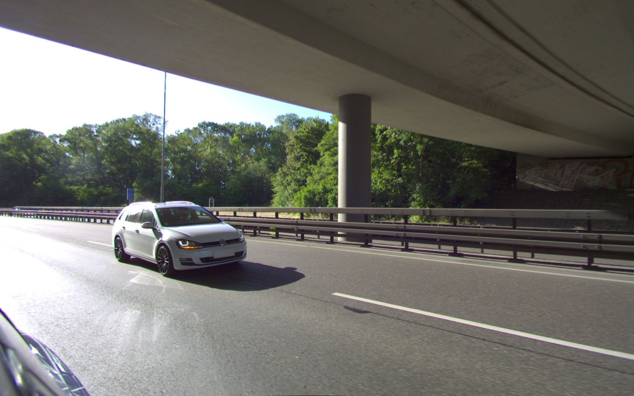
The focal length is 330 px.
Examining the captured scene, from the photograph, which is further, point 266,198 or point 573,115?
point 266,198

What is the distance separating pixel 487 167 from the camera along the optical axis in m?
30.0

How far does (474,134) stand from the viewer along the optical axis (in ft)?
58.7

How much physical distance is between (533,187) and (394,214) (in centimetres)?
2260

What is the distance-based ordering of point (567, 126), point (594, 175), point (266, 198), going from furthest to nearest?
1. point (266, 198)
2. point (594, 175)
3. point (567, 126)

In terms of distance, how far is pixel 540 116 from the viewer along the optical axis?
1599 centimetres

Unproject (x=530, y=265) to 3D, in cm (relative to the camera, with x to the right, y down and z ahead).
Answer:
(464, 142, 701)

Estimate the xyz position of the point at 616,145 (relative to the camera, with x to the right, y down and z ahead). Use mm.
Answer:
(19394, -3174, 20988)

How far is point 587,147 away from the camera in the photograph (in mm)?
20565

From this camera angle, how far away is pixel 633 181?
2231cm

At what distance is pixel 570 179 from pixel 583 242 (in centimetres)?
2297

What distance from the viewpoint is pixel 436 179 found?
26.7 metres

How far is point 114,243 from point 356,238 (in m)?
6.72

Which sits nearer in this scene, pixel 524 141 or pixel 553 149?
pixel 524 141

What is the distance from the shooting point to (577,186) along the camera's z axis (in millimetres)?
24248

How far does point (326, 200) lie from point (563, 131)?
67.7ft

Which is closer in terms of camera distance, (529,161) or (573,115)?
(573,115)

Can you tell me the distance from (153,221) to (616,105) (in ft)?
64.5

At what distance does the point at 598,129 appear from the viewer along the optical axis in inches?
743

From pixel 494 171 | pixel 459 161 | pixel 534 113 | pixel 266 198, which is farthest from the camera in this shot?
pixel 266 198

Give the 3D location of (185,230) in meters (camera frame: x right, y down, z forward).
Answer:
(-3.28, 0.86, 8.53)

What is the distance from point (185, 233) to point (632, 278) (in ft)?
30.1

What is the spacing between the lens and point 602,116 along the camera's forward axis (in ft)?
55.0
